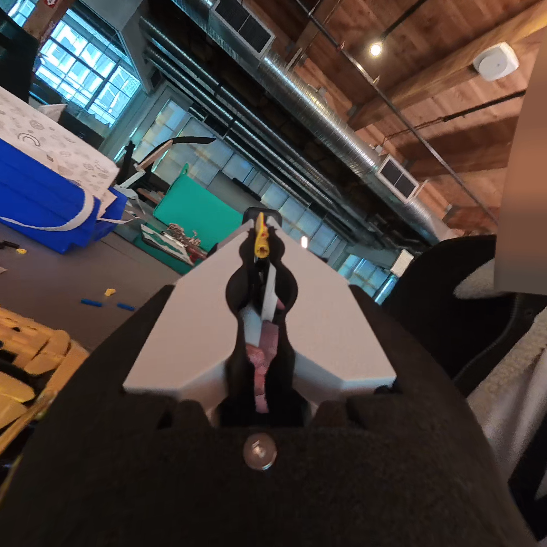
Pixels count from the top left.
| closer to viewer the spot at pixel (382, 384) vs the spot at pixel (62, 343) | The spot at pixel (382, 384). |
| the spot at pixel (461, 76) camera depth | 237 centimetres. |
| deeper object, the spot at pixel (344, 303) vs the spot at pixel (379, 148) | The spot at pixel (379, 148). |
| depth of the spot at pixel (288, 75) | 321 centimetres. |
| depth at the spot at pixel (313, 118) | 350 centimetres. |
